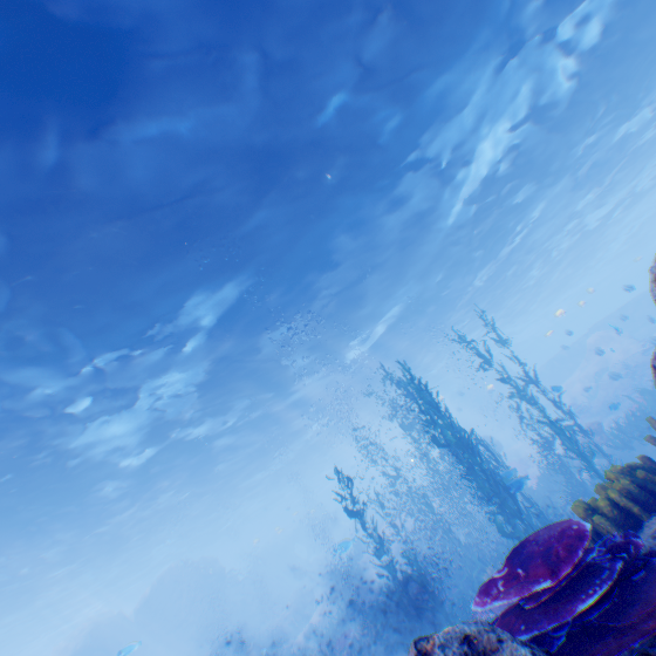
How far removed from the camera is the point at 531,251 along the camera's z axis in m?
28.6

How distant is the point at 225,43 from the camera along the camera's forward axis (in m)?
7.47

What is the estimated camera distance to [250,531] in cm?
6580

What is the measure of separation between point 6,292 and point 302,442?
30212 millimetres

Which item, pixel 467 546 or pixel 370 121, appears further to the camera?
pixel 467 546

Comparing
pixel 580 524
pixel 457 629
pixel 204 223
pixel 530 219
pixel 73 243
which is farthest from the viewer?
pixel 530 219

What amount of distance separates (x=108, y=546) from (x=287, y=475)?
66.6 feet

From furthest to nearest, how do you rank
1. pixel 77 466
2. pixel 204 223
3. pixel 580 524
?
pixel 77 466, pixel 204 223, pixel 580 524

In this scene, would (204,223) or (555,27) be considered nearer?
(204,223)

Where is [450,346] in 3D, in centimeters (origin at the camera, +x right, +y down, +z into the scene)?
(1255, 188, 3857)

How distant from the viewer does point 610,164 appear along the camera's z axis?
77.9 ft

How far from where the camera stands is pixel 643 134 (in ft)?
74.9

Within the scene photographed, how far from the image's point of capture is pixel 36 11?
5774 mm

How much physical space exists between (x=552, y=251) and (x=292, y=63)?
100ft

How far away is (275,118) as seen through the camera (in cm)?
924

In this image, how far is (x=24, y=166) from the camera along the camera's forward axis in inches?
282

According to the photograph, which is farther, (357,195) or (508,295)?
(508,295)

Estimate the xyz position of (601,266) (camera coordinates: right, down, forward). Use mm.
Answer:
(36489, -8181, 50526)

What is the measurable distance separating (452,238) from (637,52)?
9931mm

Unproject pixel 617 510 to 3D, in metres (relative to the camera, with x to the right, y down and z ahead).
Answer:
(3.25, 2.05, 4.21)

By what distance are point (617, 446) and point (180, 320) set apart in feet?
59.6

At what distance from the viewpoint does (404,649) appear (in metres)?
11.8

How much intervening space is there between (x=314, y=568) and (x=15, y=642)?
3017cm
